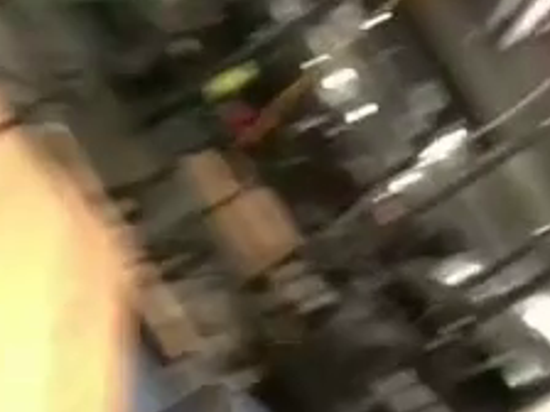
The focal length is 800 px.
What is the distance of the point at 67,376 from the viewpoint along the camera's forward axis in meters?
0.47

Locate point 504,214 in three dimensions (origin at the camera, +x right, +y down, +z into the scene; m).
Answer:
(1.035, 0.039, 3.496)

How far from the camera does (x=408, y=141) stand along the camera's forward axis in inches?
137.21

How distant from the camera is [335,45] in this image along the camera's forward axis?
3623mm

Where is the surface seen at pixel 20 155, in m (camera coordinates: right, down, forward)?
(-0.191, -0.036, 0.638)

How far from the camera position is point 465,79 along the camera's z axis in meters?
3.67

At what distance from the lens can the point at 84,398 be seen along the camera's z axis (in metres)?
0.47

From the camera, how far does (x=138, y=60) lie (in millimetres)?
3586

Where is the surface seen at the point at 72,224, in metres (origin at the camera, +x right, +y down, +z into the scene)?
(-0.158, 0.016, 0.655)

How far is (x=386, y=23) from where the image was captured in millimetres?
3714

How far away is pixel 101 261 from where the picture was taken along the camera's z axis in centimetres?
66.2

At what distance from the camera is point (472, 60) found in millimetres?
3684
